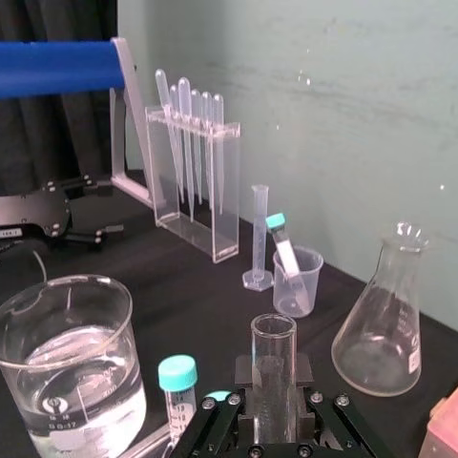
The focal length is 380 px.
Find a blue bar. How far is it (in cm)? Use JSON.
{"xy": [10, 69], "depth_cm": 51.6}
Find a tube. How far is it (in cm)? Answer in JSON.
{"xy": [272, 420], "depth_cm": 14.5}
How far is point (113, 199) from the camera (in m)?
0.737
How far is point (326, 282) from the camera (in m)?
0.499
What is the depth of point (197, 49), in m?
1.087
